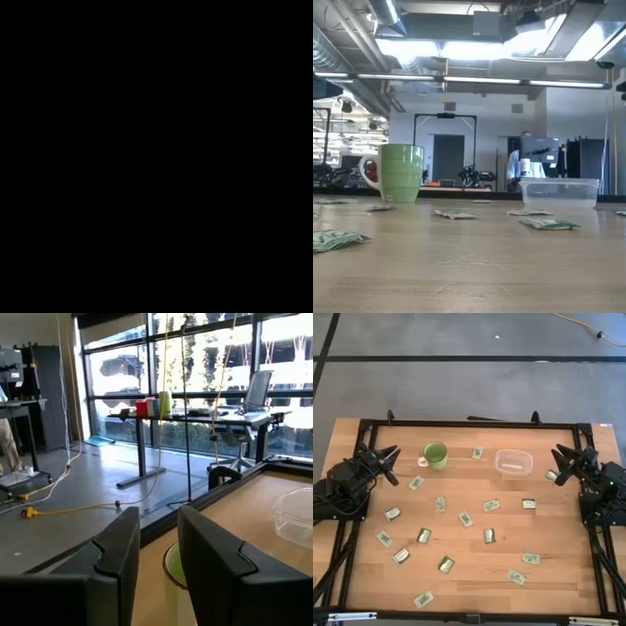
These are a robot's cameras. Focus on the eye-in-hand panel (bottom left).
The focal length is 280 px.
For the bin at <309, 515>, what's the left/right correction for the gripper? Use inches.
10.7 inches right
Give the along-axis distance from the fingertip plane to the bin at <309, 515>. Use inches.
approximately 11.8 inches
